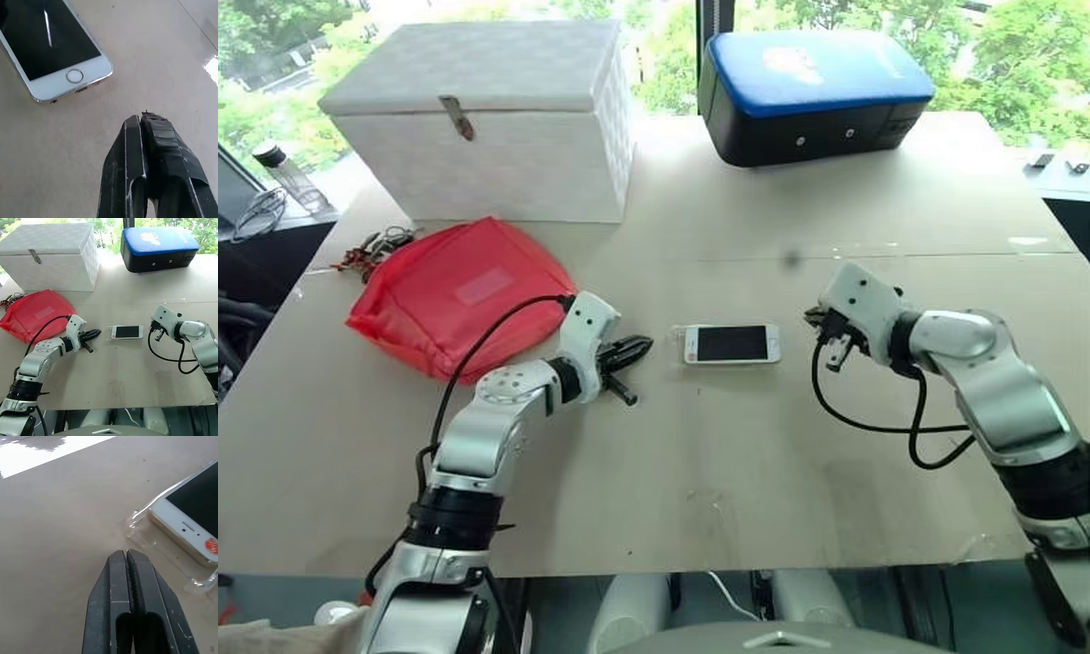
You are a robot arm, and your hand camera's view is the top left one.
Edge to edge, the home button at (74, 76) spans 11 millimetres.
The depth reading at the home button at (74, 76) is 124 millimetres.
